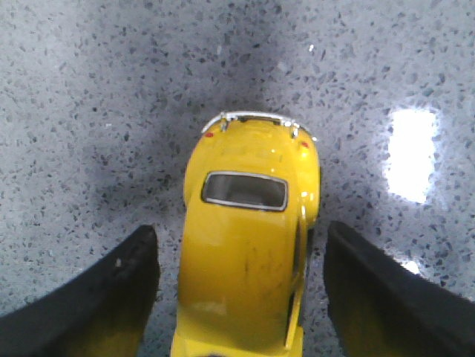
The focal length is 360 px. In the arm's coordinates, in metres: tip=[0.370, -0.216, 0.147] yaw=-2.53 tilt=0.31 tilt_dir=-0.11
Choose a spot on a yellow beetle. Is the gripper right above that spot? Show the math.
Yellow beetle: pixel (251, 193)
Spot straight below the gripper: (236, 267)
Error right in the image ~ 0.005 m
Error up in the image ~ 0.027 m
Image right, in the arm's axes = (cos(yaw), sin(yaw)) = (cos(-2.53), sin(-2.53)) = (-0.819, -0.574)
Image up, in the arm's axes = (-sin(yaw), cos(yaw)) = (0.574, -0.819)
Move = error right * image right + error up * image up = 0.005 * (-0.819, -0.574) + 0.027 * (0.574, -0.819) = (0.011, -0.025) m
New position = tip + move = (0.370, -0.216) + (0.011, -0.025) = (0.381, -0.241) m
Distance to move = sqrt(0.011**2 + (-0.025)**2) = 0.027 m
Lined up (within 0.02 m)? 0.027 >= 0.02, so no
